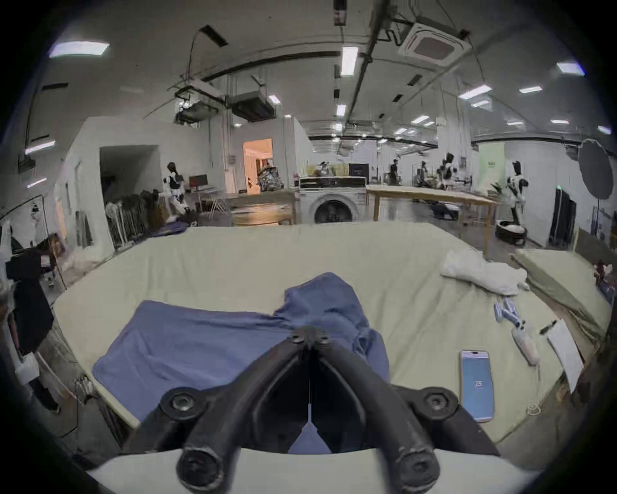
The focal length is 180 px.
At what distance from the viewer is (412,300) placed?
408 mm

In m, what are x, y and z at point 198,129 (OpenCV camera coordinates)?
(-3.875, -4.123, 4.785)

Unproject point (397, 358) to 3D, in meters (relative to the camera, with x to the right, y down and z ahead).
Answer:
(0.162, 0.203, 0.269)

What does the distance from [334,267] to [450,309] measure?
0.379 meters

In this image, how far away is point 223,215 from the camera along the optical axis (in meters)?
4.706

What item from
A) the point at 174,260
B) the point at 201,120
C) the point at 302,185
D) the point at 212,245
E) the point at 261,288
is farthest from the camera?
the point at 201,120

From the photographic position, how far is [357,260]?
63.4cm

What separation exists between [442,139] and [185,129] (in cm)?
872.8

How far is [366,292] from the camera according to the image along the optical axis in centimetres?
46.2

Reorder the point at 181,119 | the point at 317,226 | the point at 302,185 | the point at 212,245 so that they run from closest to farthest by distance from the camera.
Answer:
1. the point at 212,245
2. the point at 317,226
3. the point at 302,185
4. the point at 181,119

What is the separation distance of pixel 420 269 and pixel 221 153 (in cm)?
673.1

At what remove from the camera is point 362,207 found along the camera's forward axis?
157.5 centimetres

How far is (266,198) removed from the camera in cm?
171.6

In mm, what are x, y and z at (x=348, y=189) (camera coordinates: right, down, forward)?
(351, -502, 1516)

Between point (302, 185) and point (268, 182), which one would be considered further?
point (268, 182)

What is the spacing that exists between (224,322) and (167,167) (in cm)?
432.2

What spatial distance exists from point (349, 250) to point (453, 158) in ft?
14.322

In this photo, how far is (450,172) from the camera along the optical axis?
3060mm

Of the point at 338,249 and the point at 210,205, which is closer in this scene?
the point at 338,249

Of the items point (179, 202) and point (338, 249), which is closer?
point (338, 249)

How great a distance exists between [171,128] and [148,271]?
5.899m

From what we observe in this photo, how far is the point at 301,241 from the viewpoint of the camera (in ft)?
2.762

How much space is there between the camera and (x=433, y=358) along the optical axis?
24.7 cm
